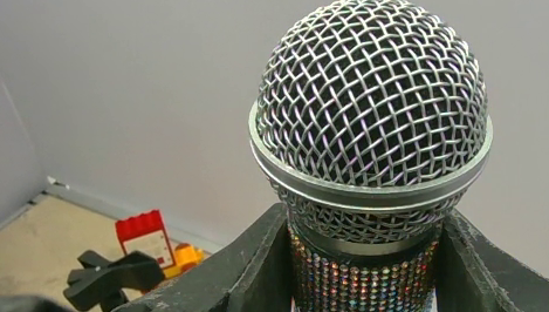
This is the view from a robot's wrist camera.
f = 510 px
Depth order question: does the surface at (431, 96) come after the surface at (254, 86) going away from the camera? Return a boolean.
False
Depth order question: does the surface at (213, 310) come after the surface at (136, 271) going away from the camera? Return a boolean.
False
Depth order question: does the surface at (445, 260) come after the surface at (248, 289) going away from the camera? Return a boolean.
True
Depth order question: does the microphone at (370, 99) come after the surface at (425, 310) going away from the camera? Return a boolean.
True
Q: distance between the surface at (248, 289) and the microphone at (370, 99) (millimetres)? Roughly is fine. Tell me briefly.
Somewhere around 40 mm.
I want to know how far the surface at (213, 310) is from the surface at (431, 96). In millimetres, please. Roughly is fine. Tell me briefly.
roughly 52 mm
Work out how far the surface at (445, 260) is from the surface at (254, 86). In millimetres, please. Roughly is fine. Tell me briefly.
They're about 578 mm apart.
